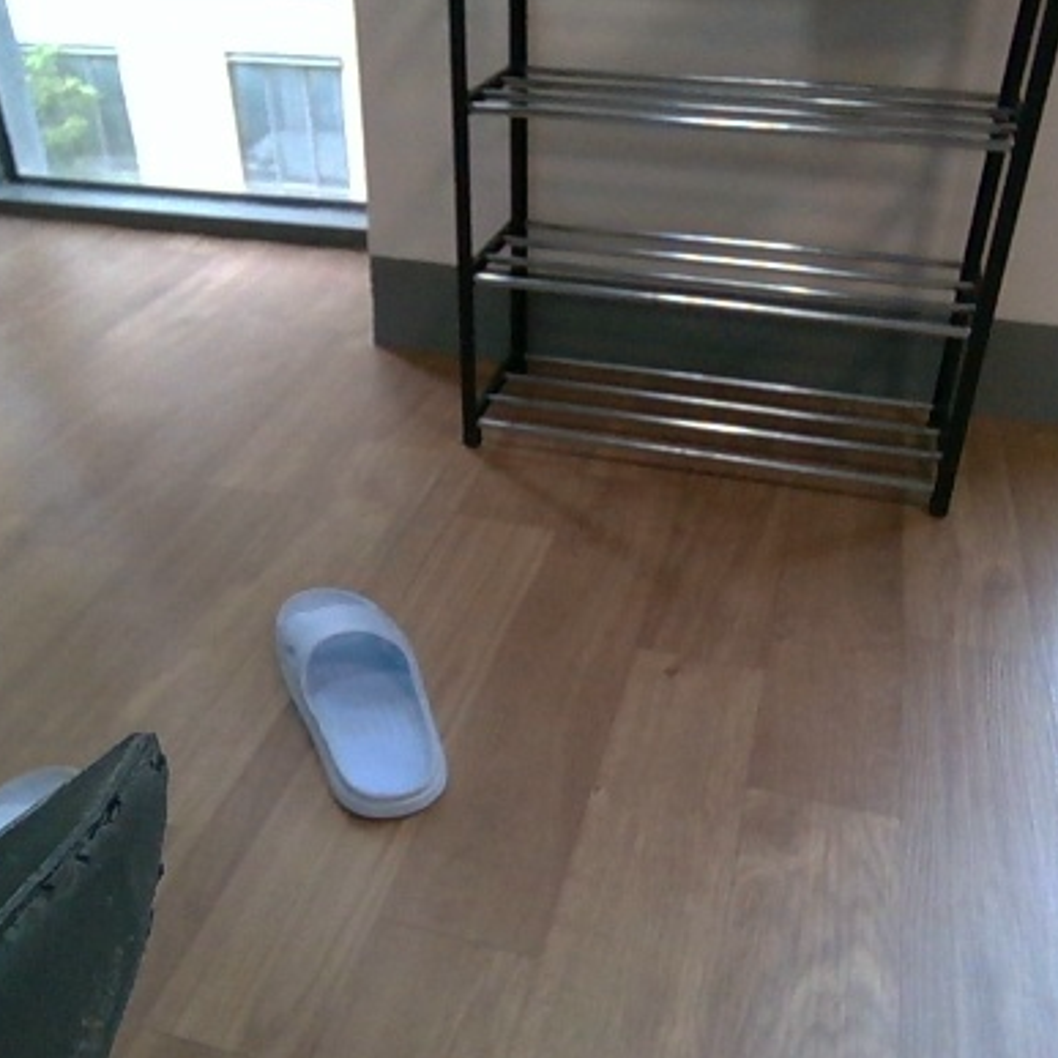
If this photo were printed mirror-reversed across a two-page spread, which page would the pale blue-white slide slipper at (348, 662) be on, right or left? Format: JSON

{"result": "right"}

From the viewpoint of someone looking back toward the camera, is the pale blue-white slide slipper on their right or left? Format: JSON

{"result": "right"}

